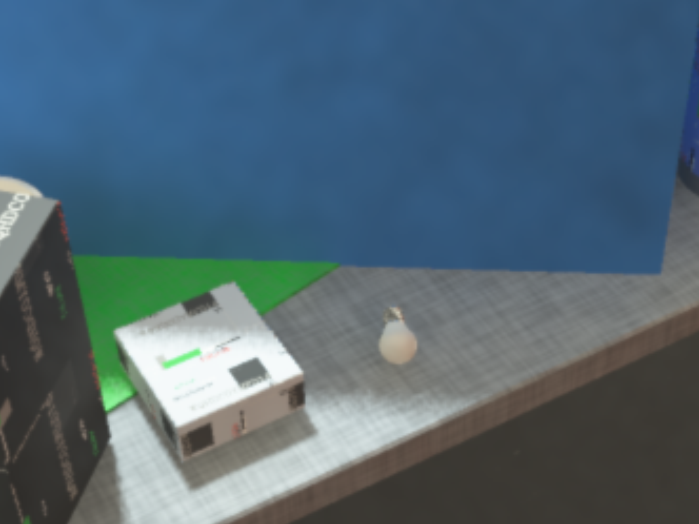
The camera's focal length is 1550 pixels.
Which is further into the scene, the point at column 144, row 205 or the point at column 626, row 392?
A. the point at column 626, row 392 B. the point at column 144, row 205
A
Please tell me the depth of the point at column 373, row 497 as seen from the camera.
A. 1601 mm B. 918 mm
A
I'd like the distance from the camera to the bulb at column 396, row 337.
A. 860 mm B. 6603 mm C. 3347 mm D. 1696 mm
A
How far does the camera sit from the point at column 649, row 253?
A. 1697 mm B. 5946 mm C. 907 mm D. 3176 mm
C
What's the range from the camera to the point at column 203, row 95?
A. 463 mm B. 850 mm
B
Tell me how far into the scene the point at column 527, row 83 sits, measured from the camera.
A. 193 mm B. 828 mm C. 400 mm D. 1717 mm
B
